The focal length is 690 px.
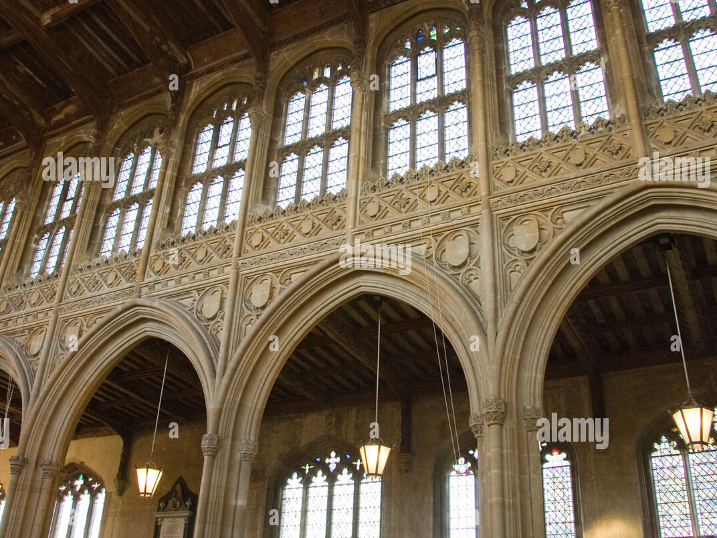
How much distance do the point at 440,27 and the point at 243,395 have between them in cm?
818

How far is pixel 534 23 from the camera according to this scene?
12893 mm

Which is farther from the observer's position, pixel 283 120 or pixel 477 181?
pixel 283 120

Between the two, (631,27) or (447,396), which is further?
(447,396)

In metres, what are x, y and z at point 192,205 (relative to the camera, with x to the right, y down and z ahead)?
(-3.60, -1.38, 15.20)

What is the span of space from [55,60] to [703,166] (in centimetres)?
1385

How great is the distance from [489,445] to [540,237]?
3.20 metres

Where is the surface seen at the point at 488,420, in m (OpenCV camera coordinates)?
(1.73, 2.02, 9.12)

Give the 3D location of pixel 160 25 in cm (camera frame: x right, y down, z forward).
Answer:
(-439, -540, 1563)

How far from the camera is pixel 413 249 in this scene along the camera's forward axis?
36.8 feet

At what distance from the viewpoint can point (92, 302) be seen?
14.4 m

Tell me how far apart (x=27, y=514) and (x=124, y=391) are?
196 inches

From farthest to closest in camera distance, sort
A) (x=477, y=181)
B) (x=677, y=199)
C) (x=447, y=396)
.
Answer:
(x=447, y=396) > (x=477, y=181) > (x=677, y=199)

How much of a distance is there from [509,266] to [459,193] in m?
1.76

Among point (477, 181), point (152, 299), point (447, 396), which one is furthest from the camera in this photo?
point (447, 396)

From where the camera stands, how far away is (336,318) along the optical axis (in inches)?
535

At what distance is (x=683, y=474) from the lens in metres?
12.9

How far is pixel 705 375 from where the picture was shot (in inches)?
522

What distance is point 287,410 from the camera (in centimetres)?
1767

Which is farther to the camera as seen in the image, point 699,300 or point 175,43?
point 175,43

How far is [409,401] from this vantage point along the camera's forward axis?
15.9 meters

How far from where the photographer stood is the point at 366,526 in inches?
612

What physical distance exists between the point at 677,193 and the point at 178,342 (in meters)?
8.74
